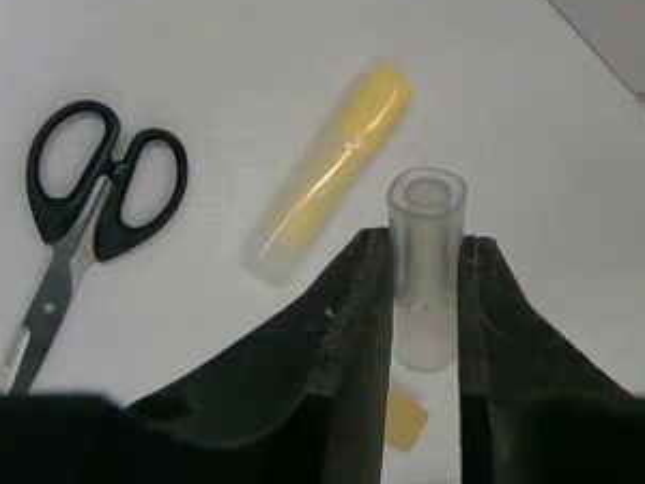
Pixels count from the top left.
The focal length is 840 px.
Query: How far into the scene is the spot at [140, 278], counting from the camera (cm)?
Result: Roughly 38.4 cm
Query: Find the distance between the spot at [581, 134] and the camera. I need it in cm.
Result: Roughly 47.3 cm
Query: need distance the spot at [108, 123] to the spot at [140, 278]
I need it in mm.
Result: Roughly 68 mm
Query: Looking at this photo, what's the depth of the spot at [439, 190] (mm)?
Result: Roughly 134 mm
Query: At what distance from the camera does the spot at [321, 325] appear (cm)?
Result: Roughly 10.2 cm
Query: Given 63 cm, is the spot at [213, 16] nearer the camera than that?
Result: Yes
